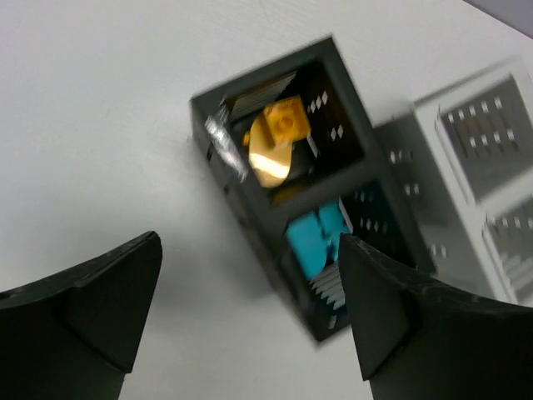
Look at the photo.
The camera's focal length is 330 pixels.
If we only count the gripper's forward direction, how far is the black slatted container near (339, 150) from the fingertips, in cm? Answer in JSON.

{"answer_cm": 11.4}

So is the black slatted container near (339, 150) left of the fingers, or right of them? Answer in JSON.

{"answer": "right"}

